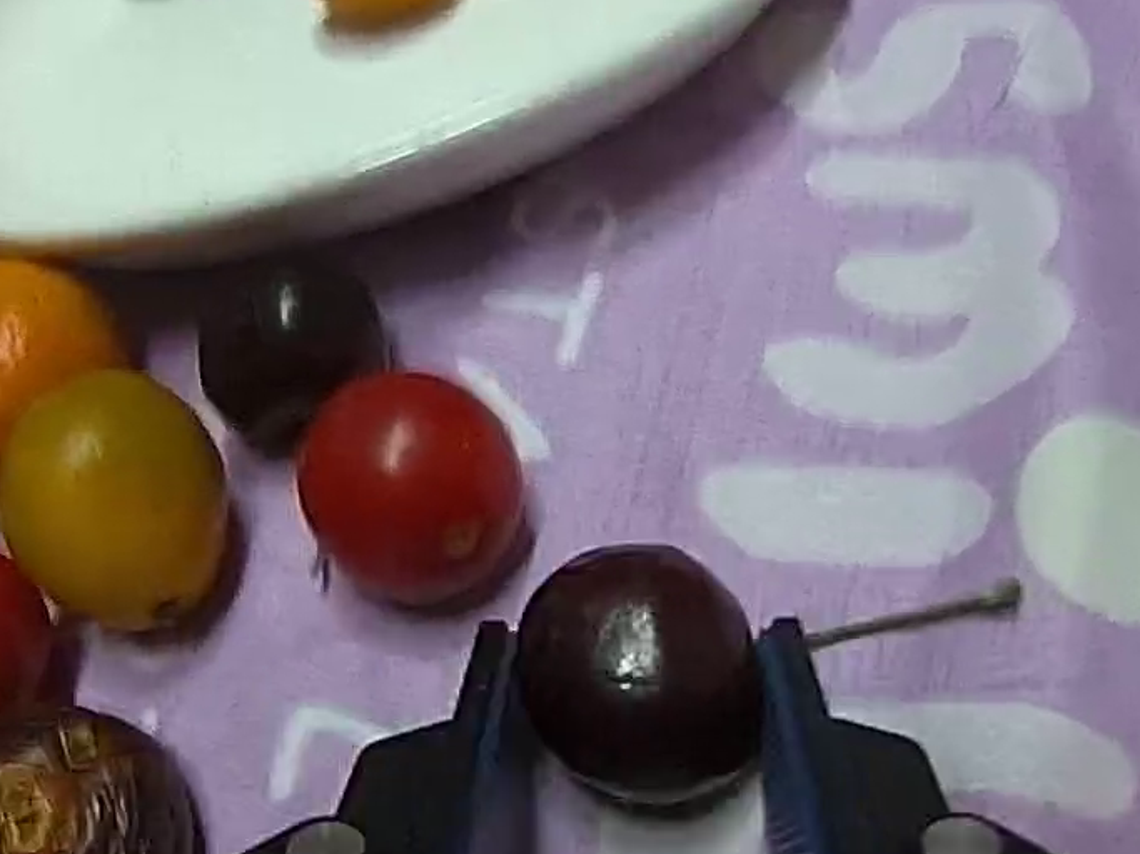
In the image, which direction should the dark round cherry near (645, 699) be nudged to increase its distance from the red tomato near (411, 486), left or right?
right
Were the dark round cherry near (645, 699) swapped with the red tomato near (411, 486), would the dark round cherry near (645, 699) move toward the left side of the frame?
yes
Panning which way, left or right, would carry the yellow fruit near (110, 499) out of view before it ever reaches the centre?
right
